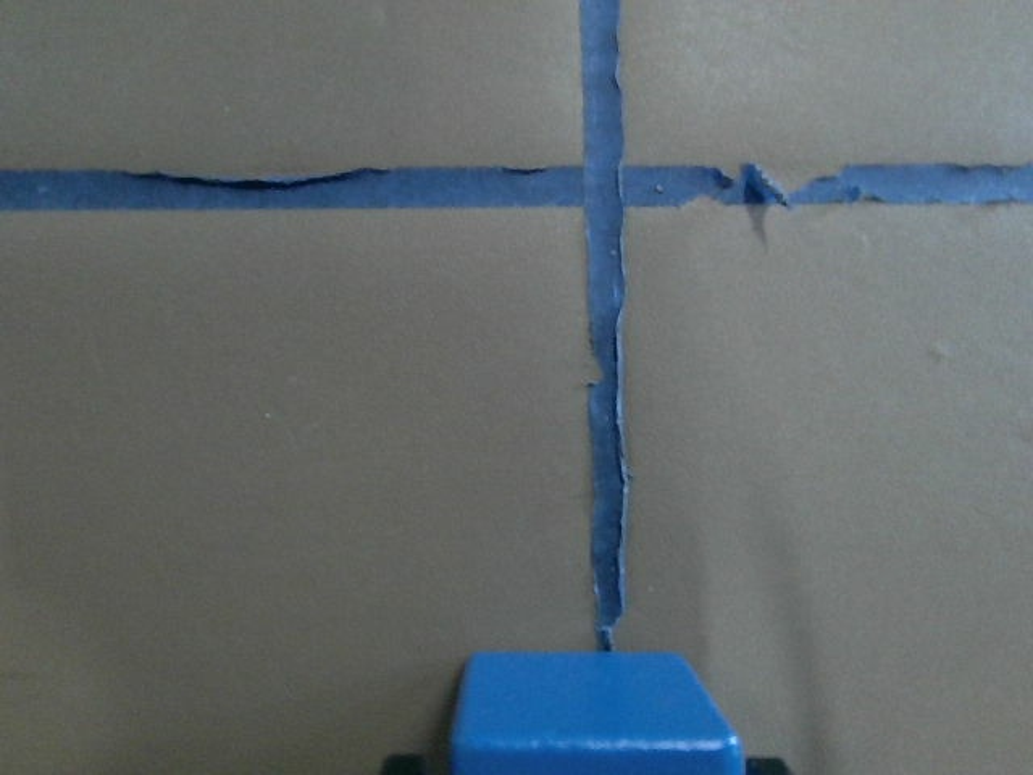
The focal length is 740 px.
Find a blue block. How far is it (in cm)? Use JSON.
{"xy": [539, 714], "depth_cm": 13.6}
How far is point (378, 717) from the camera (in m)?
0.17
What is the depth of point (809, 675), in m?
0.17
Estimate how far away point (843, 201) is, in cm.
18.0
